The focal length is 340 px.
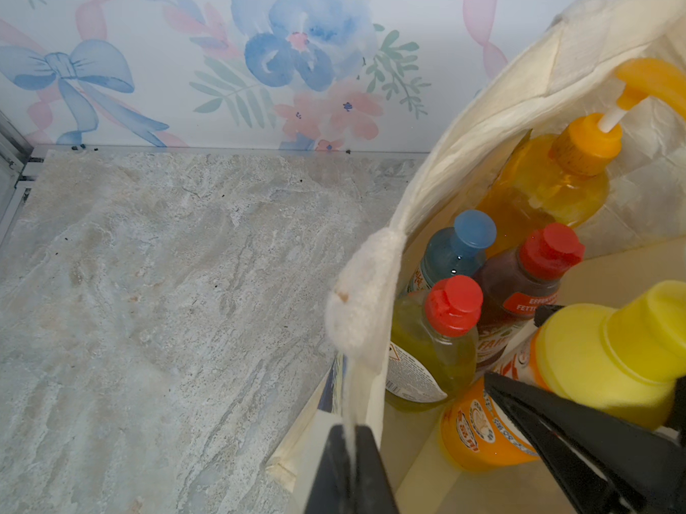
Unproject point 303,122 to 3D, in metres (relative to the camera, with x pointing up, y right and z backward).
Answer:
(0.175, -0.054, -0.469)

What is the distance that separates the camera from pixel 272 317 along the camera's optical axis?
1.244 ft

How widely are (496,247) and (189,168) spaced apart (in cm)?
39.1

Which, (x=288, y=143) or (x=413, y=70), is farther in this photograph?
(x=288, y=143)

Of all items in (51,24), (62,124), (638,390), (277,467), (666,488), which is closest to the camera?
(666,488)

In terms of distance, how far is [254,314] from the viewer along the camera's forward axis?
14.94 inches

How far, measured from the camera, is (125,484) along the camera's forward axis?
12.18 inches

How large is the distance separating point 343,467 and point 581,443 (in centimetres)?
11.2

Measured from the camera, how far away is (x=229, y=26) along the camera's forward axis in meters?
0.36

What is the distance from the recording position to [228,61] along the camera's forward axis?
39.3 cm

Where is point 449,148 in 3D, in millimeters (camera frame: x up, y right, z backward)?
(42, 44, -139)

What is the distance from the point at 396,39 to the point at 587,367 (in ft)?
1.21

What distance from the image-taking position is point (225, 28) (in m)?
0.36

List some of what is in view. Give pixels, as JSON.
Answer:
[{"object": "limp shopping bag", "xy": [441, 183]}]

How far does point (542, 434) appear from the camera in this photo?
0.534 feet

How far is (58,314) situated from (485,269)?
1.388ft

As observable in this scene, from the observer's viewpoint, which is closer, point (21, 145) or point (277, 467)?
point (277, 467)

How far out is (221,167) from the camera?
0.46 m
